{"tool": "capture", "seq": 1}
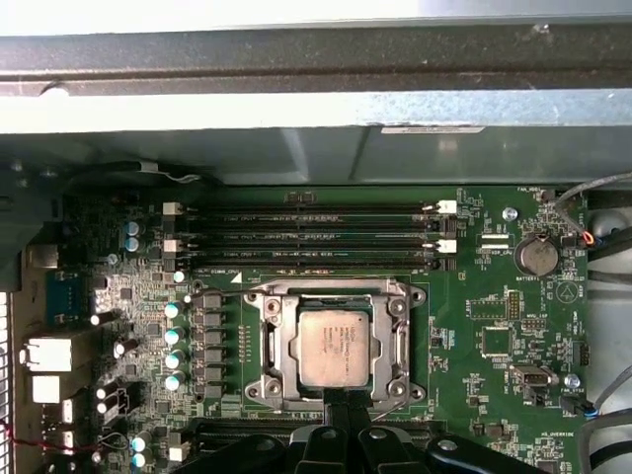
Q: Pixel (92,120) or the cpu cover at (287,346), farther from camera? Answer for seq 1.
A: the cpu cover at (287,346)
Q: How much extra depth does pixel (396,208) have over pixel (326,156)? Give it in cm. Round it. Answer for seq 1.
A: approximately 7 cm
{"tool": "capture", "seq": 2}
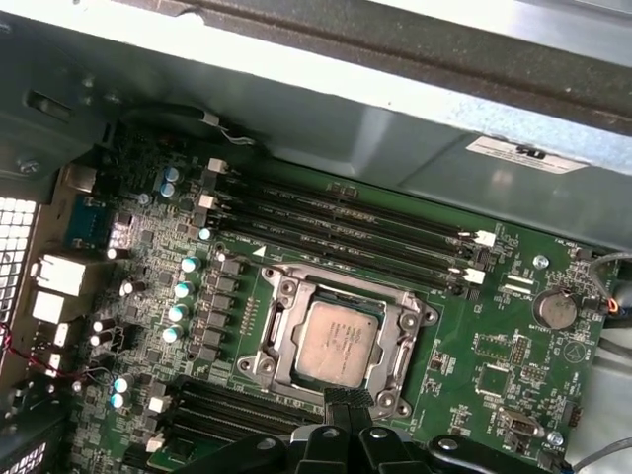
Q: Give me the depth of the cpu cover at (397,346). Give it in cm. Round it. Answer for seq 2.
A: approximately 22 cm
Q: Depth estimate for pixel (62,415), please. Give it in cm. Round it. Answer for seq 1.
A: approximately 21 cm
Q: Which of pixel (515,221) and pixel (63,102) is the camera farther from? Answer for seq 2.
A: pixel (515,221)
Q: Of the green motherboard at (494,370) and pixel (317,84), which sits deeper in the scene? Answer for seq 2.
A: the green motherboard at (494,370)
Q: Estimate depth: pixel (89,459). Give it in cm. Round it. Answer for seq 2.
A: approximately 23 cm
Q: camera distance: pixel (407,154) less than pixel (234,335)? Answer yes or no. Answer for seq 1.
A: yes
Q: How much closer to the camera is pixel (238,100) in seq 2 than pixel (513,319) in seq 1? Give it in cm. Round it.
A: 7 cm
